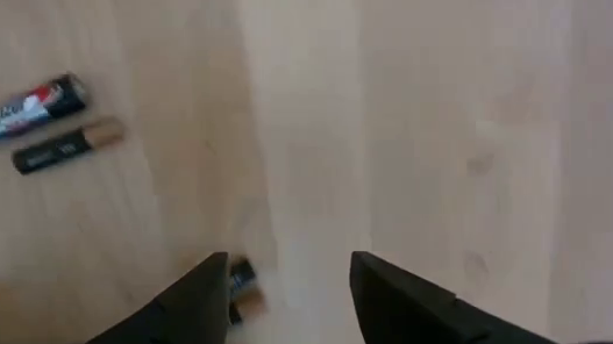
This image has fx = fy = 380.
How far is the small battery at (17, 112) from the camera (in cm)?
14.1
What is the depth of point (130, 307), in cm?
17.4
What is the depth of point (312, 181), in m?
0.166
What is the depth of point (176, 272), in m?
0.172
